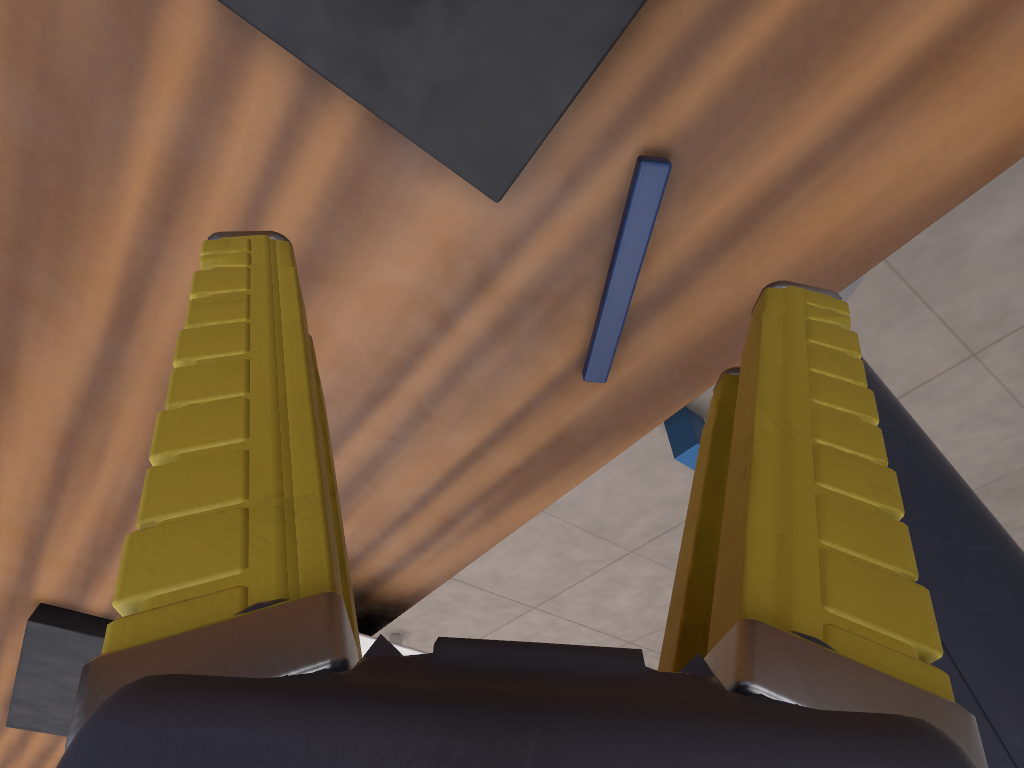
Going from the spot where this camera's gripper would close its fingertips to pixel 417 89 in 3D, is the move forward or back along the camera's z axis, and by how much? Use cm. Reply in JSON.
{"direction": "forward", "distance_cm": 6.1}

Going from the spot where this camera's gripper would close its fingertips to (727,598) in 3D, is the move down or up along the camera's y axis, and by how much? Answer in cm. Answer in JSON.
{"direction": "down", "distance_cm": 4.8}

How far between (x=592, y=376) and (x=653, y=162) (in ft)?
0.44

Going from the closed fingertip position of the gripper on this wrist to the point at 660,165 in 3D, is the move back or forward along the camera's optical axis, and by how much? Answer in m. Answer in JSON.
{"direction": "forward", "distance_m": 0.091}

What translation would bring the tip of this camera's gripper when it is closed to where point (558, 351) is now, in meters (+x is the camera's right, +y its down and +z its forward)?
(0.026, -0.003, 0.177)

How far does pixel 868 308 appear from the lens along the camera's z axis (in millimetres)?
1179

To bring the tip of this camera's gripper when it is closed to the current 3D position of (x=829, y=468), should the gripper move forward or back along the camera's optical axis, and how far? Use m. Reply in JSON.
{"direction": "back", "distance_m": 0.064}

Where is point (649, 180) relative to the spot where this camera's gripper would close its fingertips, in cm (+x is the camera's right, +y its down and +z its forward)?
(6.3, -8.0, 9.5)

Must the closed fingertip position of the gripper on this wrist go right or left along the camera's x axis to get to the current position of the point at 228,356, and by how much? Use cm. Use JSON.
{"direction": "left", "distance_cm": 5.4}

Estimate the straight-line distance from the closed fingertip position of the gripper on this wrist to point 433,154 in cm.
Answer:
12.1

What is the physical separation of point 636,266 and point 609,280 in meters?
0.02

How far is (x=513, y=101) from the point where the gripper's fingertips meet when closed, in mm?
119

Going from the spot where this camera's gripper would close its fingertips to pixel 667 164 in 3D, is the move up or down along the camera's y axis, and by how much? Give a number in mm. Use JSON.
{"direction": "up", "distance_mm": 86}

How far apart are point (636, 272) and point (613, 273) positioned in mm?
12

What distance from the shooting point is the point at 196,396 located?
80 millimetres

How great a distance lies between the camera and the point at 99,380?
1.135 ft

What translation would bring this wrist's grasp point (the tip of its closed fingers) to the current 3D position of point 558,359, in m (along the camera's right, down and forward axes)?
(0.027, 0.002, 0.182)

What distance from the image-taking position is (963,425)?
143.1cm

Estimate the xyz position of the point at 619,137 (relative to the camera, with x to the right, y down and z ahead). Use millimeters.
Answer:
(51, -118, 238)

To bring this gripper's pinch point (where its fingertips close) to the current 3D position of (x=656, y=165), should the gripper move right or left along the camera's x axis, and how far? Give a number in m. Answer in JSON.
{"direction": "right", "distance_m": 0.065}
